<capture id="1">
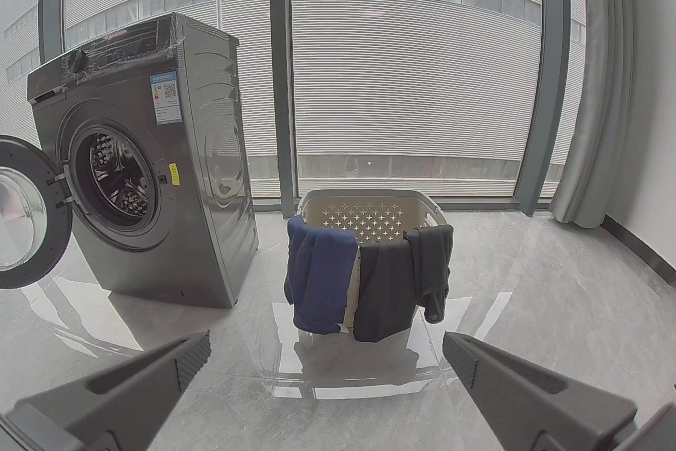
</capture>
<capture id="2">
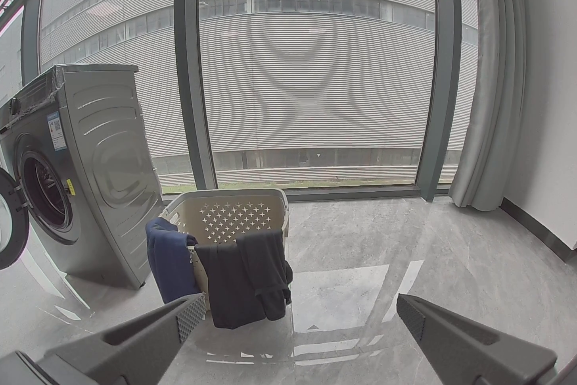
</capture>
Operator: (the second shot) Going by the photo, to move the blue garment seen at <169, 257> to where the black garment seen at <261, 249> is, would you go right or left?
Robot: right
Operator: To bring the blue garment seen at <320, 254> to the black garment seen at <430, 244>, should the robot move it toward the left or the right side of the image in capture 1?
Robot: right
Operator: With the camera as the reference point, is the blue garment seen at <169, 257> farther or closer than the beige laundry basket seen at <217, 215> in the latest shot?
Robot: closer
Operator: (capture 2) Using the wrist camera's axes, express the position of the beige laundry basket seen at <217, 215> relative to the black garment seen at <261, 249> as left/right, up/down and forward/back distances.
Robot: 21.4 centimeters to the left, 4.5 centimeters up, 27.1 centimeters forward
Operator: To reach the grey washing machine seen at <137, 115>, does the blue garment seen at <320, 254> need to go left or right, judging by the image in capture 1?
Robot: left
